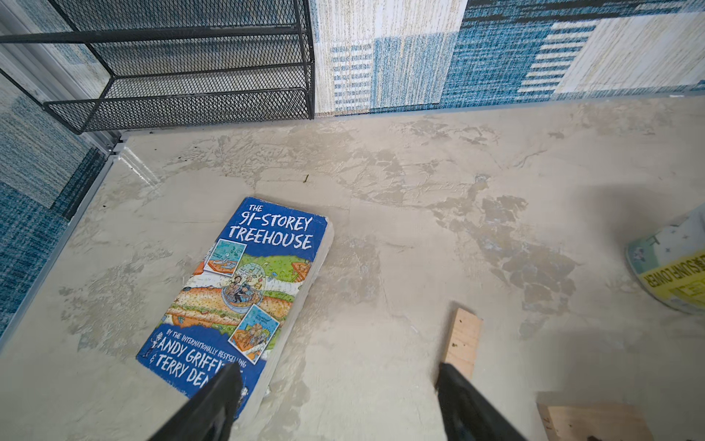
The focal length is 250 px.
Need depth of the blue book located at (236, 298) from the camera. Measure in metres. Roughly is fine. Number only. 0.26
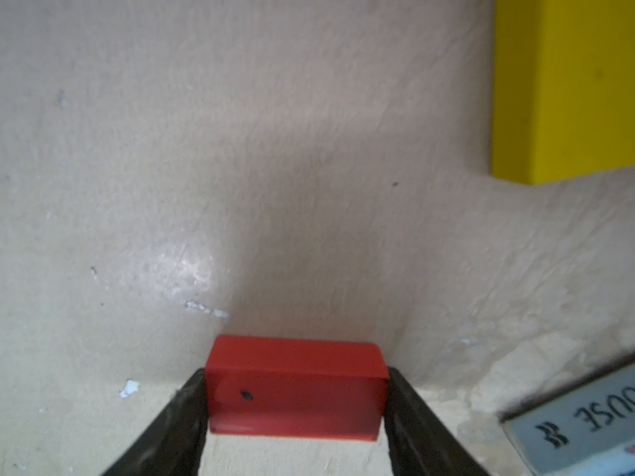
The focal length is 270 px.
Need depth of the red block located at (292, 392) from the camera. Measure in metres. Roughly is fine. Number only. 0.09
